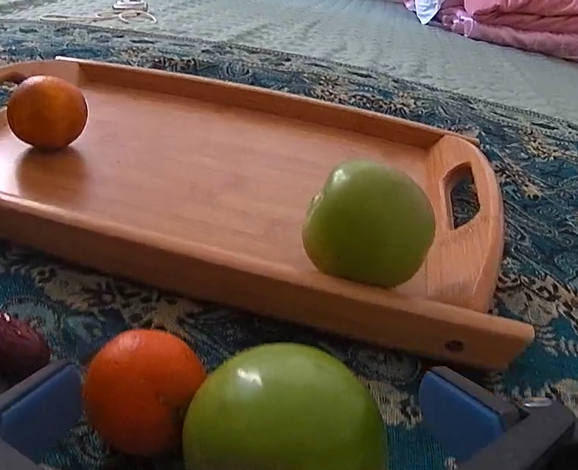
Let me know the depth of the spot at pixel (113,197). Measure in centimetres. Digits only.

28.8

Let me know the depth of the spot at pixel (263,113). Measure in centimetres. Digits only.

43.8

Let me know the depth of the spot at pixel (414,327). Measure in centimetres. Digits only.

21.4

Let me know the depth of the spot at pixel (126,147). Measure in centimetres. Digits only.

34.7

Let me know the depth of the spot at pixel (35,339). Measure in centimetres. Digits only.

17.9

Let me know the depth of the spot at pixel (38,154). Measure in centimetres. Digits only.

32.1

